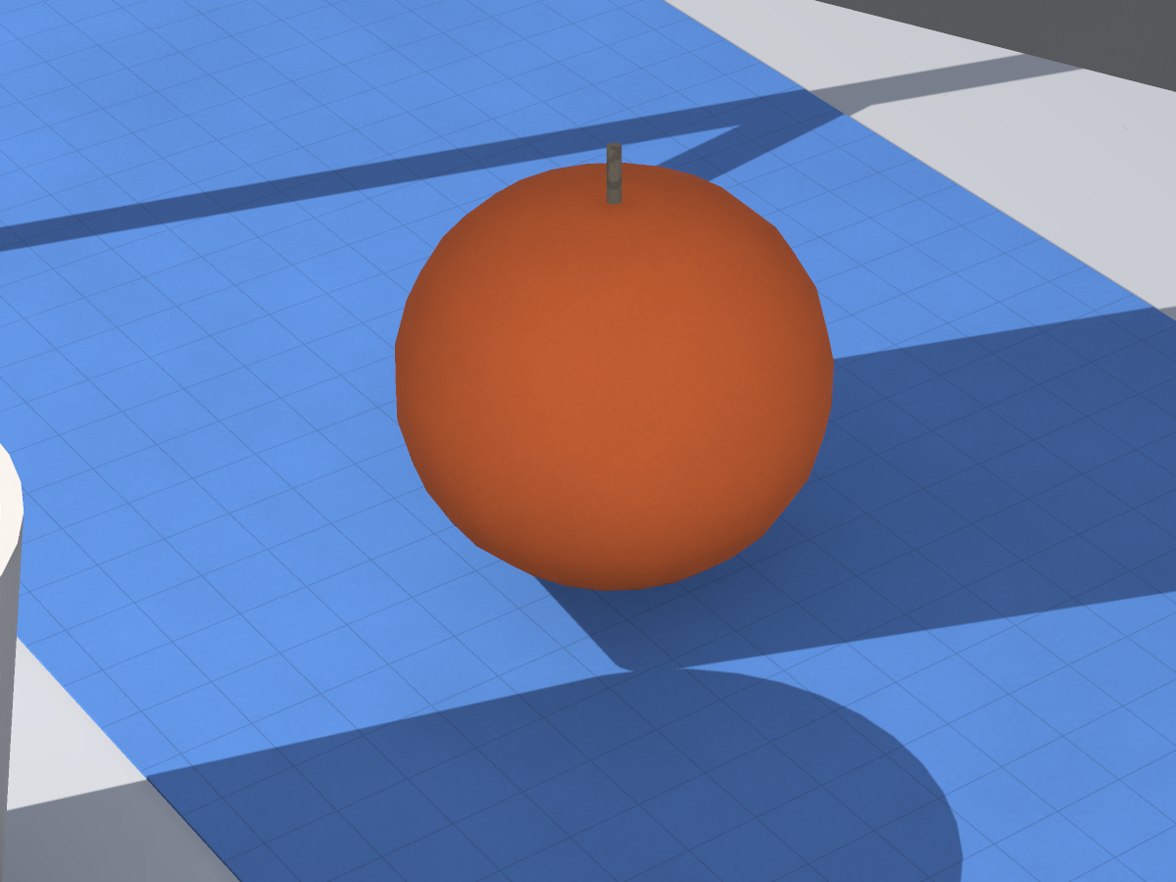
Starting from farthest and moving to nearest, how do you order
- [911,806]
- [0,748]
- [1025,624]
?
[1025,624], [911,806], [0,748]

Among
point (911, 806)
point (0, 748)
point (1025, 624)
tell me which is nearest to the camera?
point (0, 748)

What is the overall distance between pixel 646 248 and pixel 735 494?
42 millimetres

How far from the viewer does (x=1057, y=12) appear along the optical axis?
3.354ft

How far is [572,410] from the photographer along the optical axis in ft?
1.673

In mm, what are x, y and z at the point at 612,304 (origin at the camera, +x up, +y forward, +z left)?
(22, 511, -4)

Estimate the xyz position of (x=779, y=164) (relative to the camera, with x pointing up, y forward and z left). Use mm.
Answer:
(58, 673, -40)

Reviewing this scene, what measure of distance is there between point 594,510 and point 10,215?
0.193 m

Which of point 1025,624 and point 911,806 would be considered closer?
point 911,806

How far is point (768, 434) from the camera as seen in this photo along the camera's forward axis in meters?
0.520

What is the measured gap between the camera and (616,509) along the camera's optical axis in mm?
516

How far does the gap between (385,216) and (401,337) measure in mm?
122

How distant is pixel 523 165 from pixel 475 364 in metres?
0.163

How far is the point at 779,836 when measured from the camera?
19.72 inches

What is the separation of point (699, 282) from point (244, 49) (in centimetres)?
23.0

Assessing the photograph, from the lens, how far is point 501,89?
0.700 m

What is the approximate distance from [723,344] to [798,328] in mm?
18

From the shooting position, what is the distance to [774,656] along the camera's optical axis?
1.764ft

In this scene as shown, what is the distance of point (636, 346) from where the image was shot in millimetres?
509

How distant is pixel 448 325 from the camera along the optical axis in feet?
1.711

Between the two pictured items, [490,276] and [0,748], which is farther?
[490,276]

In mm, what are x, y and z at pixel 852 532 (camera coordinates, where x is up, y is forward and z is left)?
(-16, 566, -47)
